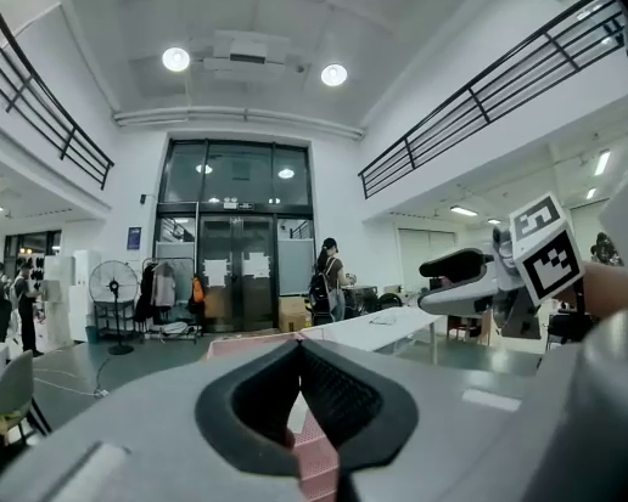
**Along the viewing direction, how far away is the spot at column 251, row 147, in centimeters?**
393.1 centimeters.

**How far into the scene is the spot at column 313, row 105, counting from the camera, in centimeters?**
366.8 centimeters.

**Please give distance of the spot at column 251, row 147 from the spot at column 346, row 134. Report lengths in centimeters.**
251.1 centimeters.

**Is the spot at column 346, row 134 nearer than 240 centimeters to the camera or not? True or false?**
False.

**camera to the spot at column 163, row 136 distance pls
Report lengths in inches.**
112.4 inches.

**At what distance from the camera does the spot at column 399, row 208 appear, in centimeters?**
376.5 centimeters.

